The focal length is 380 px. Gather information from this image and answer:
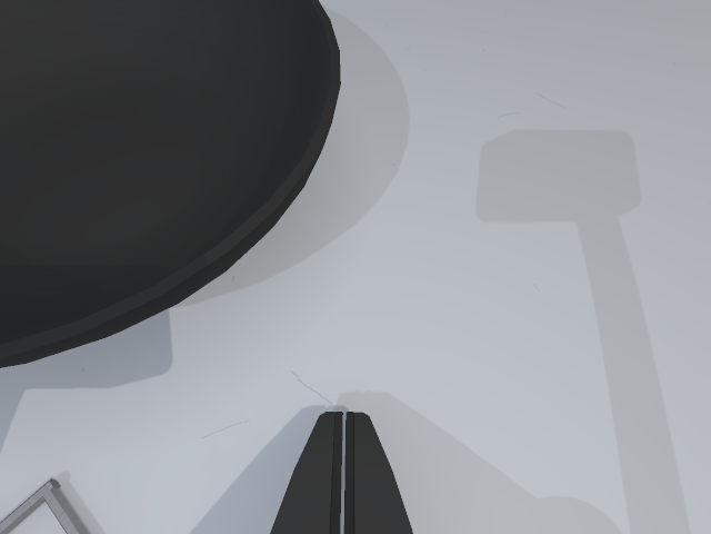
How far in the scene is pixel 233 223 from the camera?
0.135m

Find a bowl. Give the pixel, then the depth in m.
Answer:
[147, 152], 0.159 m

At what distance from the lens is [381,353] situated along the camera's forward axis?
0.132 meters

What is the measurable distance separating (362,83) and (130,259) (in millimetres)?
138

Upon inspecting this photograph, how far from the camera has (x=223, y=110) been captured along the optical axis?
0.554ft

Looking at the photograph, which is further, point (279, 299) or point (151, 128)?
point (151, 128)

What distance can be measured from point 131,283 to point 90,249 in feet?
0.088

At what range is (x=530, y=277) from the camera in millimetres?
151

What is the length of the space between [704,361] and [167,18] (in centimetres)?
26.3

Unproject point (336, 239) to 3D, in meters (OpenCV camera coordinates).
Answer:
(-0.008, -0.011, 0.151)

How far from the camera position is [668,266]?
0.519 ft

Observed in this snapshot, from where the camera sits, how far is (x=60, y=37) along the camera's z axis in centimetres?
16.8

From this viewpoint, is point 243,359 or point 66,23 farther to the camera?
point 66,23

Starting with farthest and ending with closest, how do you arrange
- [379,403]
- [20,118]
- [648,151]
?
1. [648,151]
2. [20,118]
3. [379,403]

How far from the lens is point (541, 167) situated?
0.178m

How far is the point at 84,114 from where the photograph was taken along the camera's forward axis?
0.165 meters

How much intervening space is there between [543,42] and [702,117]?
0.308 feet

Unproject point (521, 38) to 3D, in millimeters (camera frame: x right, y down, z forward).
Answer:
(98, -135, 224)
